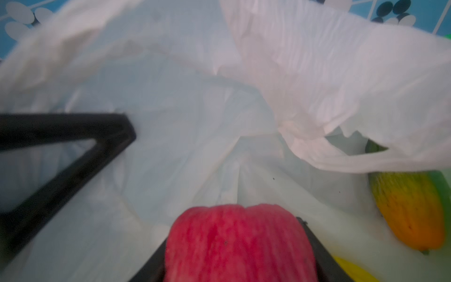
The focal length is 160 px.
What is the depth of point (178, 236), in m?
0.065
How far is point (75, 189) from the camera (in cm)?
6.8
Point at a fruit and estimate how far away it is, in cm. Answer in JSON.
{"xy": [229, 243], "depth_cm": 5.8}
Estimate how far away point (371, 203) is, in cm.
19.3
